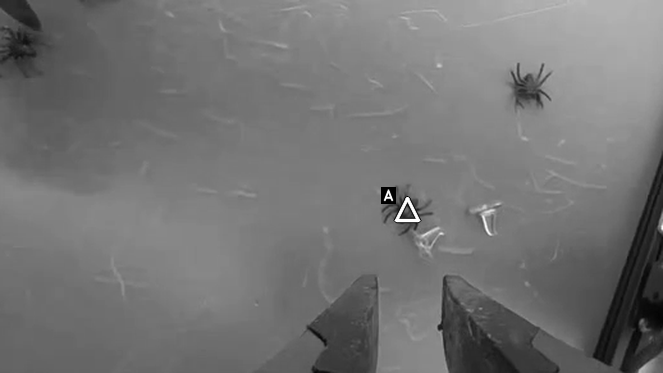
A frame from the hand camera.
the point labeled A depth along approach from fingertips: 17 cm
